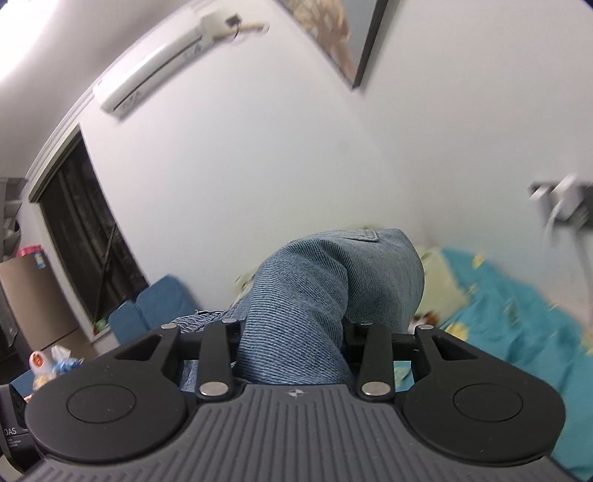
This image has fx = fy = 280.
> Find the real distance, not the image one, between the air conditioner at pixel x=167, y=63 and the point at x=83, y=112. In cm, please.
~76.6 centimeters
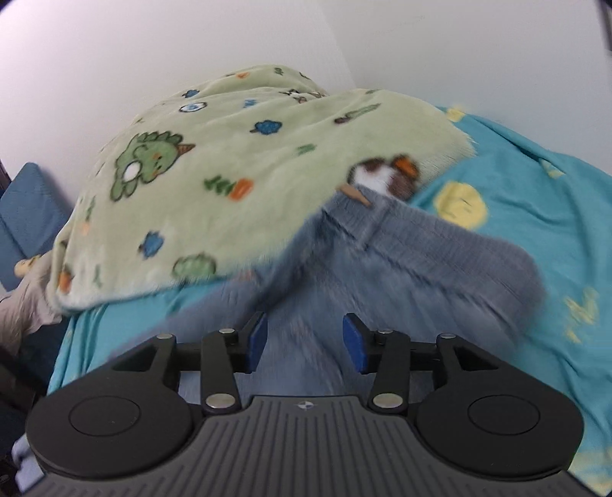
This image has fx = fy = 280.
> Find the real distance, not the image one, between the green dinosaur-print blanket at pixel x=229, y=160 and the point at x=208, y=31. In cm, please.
~67.9 centimeters
